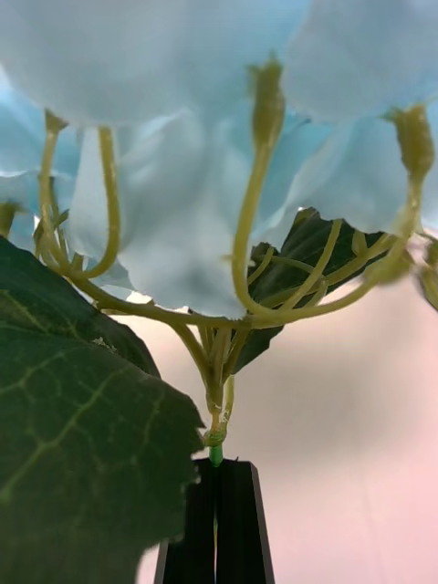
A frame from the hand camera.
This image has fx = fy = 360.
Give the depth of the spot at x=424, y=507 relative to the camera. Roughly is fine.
Approximately 34 cm
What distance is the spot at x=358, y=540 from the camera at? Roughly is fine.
Approximately 32 cm
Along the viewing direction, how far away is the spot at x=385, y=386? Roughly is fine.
Approximately 35 cm
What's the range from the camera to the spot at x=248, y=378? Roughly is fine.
Approximately 32 cm
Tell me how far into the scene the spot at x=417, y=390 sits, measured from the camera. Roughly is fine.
Approximately 36 cm
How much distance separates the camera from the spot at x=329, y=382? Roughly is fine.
Approximately 34 cm
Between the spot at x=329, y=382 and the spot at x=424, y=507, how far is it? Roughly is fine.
Approximately 16 cm
